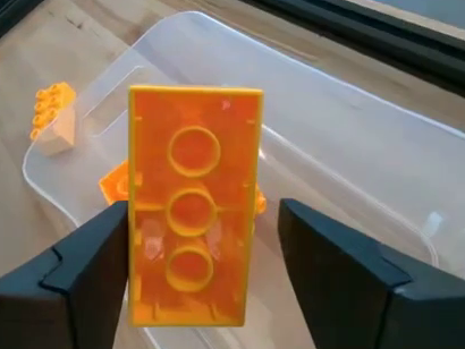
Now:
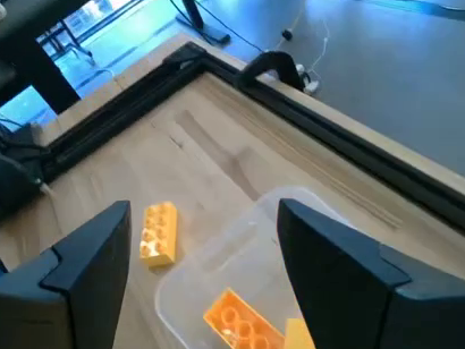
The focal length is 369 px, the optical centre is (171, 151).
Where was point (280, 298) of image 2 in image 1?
hidden
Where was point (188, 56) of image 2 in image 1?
out of view
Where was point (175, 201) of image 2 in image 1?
[73, 83]
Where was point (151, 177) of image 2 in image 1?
[47, 64]
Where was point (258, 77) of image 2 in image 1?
out of view
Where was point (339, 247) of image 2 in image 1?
on the gripper
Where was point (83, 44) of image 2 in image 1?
out of view
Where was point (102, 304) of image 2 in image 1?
on the gripper
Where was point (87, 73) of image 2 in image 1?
hidden
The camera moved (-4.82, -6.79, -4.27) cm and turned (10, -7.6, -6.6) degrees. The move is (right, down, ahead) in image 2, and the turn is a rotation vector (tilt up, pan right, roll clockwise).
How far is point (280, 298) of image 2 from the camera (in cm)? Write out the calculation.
Match in image 1: hidden, so can't triangulate
Estimated depth ≈ 30.3 cm
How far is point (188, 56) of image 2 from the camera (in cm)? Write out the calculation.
Match in image 1: out of view, so can't triangulate
Estimated depth ≈ 61.6 cm
